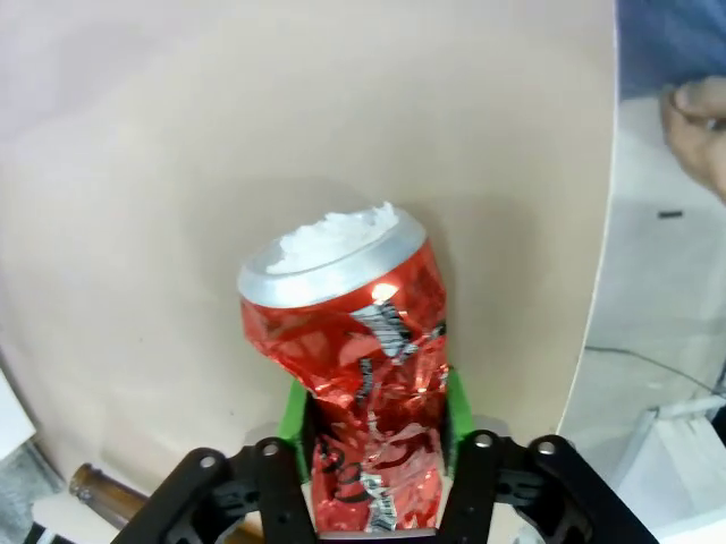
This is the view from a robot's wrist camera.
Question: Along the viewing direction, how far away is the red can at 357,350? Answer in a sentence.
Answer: The red can at 357,350 is at a depth of 102 millimetres.

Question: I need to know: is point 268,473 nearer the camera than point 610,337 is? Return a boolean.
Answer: True

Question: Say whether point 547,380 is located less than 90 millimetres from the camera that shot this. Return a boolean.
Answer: False

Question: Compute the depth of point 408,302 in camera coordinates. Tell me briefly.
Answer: Along the camera's viewing axis, point 408,302 is 100 millimetres out.

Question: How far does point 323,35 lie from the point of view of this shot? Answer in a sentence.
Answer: In this image, the depth of point 323,35 is roughly 108 millimetres.

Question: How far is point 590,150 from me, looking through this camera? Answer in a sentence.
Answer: Seen from the camera, point 590,150 lies at a depth of 111 millimetres.

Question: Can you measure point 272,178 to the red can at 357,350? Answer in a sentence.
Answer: The vector from point 272,178 to the red can at 357,350 has a length of 64 millimetres.

